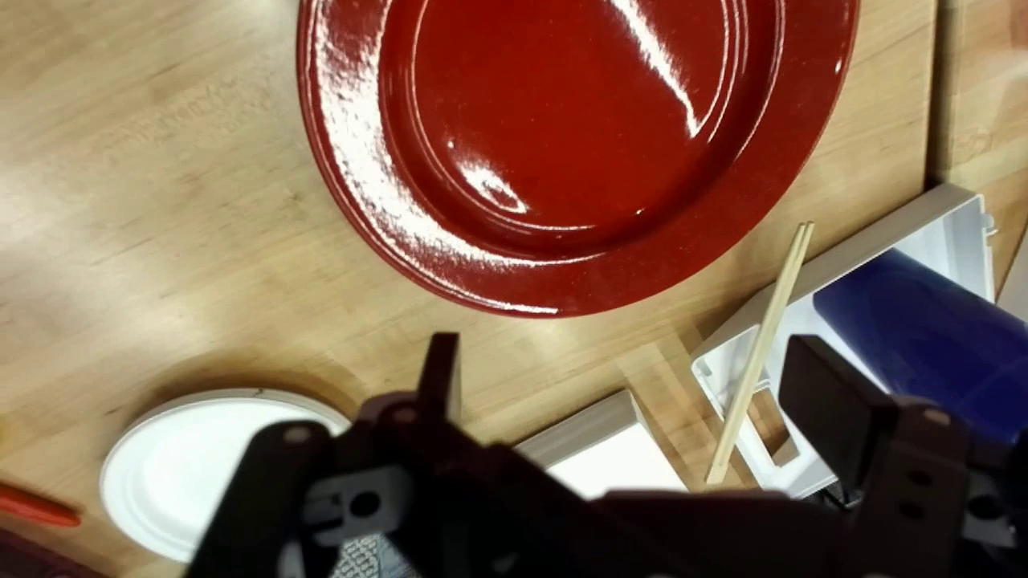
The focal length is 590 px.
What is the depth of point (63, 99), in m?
0.249
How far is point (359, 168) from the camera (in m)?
0.270
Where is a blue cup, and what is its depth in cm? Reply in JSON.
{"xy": [940, 343], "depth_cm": 31.9}
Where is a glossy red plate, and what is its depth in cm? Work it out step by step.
Position in the image: (562, 141)
Endpoints: (316, 158), (805, 158)
Size in pixels = 805 − 316 = 489 px
Physical size ≈ 24.6 cm
Depth = focal length × physical size / size in pixels = 590 × 24.6 / 489 = 29.7 cm
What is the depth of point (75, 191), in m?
0.270
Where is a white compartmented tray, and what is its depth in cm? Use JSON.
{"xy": [936, 227], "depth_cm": 38.4}
